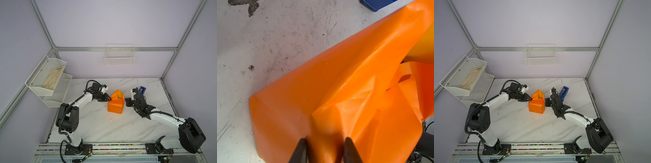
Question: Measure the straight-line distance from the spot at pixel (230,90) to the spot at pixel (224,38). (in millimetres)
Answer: 53 mm

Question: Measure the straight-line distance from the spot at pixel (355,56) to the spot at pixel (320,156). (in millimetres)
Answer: 55 mm

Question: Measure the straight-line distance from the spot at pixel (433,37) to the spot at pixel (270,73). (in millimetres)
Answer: 174 mm

